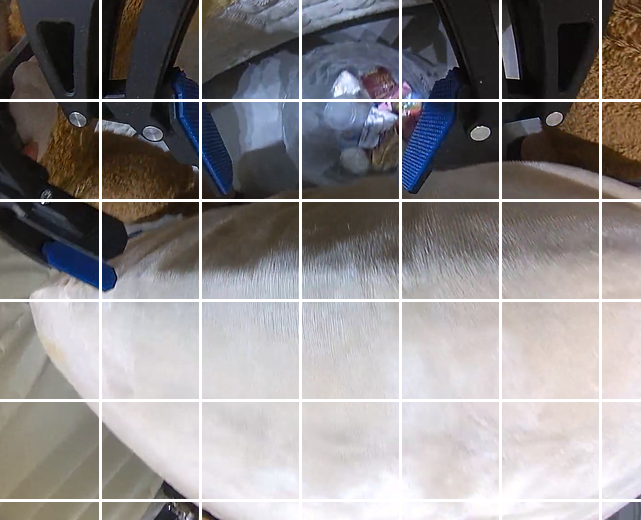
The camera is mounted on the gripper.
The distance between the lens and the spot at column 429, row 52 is 394 millimetres.
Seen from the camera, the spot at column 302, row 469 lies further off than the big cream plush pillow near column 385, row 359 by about 46 millimetres.
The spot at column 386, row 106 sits 437 millimetres from the camera.
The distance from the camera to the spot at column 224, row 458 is 213 millimetres.
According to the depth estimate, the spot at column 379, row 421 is 133 millimetres from the camera.
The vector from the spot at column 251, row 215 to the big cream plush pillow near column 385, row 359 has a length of 161 millimetres.
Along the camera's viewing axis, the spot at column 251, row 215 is 230 millimetres out.
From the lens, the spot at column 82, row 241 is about 83 millimetres away.
